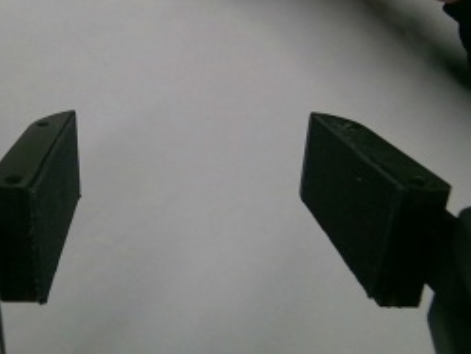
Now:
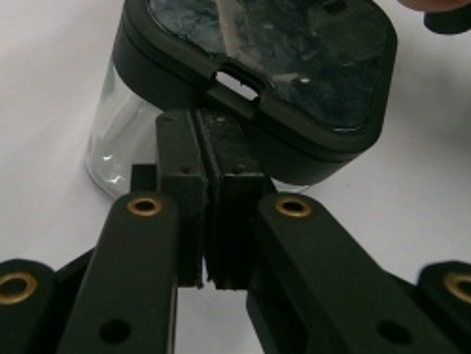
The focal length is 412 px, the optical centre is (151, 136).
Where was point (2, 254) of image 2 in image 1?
[141, 103]
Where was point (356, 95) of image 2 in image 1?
moved
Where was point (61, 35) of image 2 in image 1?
out of view
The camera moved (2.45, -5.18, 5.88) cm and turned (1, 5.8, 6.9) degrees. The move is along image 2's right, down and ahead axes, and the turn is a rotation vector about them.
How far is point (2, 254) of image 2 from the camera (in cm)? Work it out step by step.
In image 1: (141, 103)
Lens distortion: small
Corrected for the turn = (141, 103) rotated by (-1, -5.8, -6.9) degrees = (96, 114)
Disparity in y = 114 - 254 = -140 px
Pixels from centre = 114 - 136 = -22 px
Depth = (focal length * move down - pixels from centre * move ahead) / disparity = (412 * (-5.18) - (-22) * 5.88) / (-140) = (-2134.16 - (-129.36)) / (-140) = -2004.8 / (-140) = 14.3 cm
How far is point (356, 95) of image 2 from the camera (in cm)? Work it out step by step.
In image 1: it moved, so can't triangulate
Depth by eye: about 10.4 cm
